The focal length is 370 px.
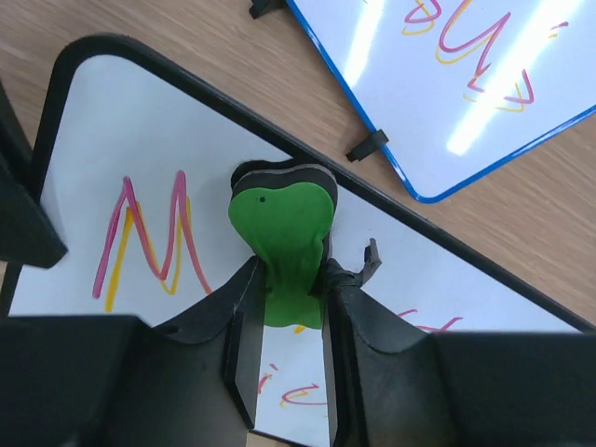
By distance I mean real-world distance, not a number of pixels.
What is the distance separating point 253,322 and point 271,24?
0.945ft

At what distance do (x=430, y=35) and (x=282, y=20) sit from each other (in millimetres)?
125

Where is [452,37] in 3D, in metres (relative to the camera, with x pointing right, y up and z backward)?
(0.122, 0.148, -0.288)

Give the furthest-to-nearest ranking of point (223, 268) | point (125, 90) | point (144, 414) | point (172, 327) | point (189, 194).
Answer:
1. point (223, 268)
2. point (189, 194)
3. point (125, 90)
4. point (172, 327)
5. point (144, 414)

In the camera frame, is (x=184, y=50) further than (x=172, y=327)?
Yes

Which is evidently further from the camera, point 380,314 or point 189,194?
point 189,194

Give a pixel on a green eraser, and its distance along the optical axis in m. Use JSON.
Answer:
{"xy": [284, 219], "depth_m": 0.123}

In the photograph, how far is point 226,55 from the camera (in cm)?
29.5

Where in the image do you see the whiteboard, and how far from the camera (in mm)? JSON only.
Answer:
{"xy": [112, 140], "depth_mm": 132}

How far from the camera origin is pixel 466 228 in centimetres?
38.5

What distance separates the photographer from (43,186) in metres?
0.14

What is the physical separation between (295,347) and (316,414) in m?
0.08

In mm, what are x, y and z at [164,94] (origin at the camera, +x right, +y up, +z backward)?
(-46, 43, -123)

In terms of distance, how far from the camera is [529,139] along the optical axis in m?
0.30

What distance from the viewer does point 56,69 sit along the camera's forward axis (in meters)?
0.12

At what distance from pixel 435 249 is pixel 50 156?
160 mm

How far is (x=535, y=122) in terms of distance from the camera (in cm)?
29.7

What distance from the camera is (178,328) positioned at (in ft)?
0.25

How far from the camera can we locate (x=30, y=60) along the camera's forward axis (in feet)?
0.79
